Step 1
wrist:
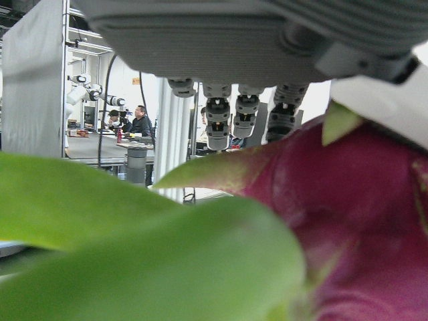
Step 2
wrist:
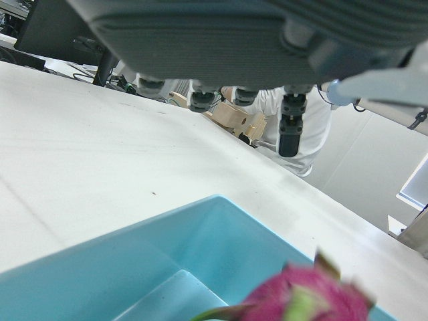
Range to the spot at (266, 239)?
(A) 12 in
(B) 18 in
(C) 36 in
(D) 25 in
(A)
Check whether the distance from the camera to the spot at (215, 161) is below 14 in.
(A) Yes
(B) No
(B)
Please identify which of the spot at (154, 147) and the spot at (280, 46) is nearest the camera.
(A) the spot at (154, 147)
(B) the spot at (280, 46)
(B)
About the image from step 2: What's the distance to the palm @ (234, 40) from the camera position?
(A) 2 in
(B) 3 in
(B)
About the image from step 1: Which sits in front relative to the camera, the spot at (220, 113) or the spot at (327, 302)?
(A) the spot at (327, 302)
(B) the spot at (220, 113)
(A)
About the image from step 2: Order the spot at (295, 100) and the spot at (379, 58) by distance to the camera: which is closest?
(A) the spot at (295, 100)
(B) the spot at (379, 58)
(B)
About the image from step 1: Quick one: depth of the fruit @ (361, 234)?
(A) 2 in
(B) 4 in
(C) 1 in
(B)
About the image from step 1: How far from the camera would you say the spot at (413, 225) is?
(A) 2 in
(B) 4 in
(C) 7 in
(B)
